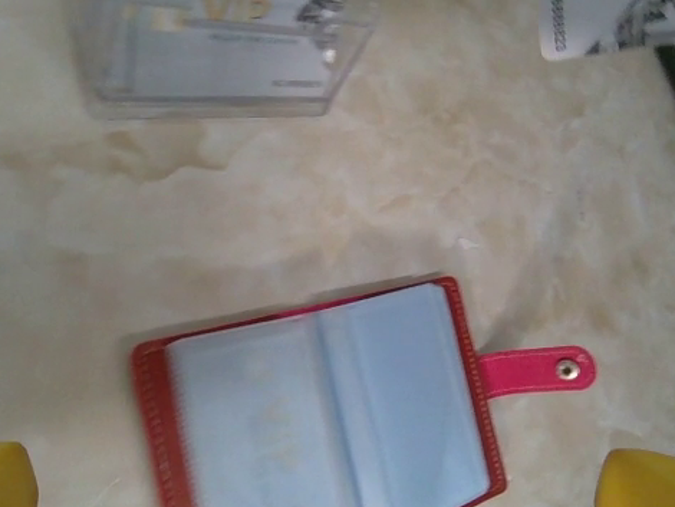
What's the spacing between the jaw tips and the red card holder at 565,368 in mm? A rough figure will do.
I estimate 204 mm.
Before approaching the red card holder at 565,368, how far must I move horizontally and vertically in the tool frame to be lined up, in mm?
Shift 116 mm right and 84 mm down.
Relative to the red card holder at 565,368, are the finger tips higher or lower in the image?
In the image, the finger tips appear lower than the red card holder at 565,368.
